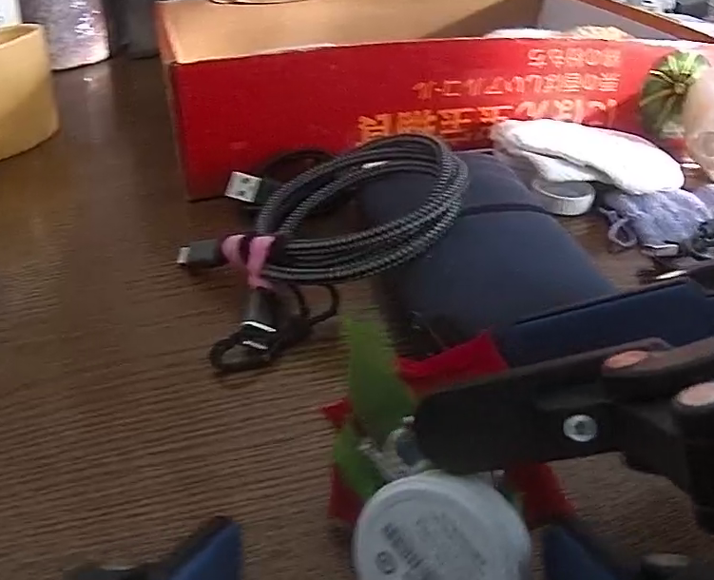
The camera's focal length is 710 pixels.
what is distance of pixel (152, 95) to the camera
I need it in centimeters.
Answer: 52.0 centimeters from the camera.
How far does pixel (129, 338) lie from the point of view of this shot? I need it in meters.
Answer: Looks like 0.250 meters.
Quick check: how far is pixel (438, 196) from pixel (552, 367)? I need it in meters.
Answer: It comes to 0.137 meters.
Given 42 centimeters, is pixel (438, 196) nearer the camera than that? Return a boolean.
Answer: True
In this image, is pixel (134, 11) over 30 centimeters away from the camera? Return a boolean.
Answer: True
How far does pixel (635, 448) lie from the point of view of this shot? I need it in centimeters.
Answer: I'd say 10.1 centimeters.
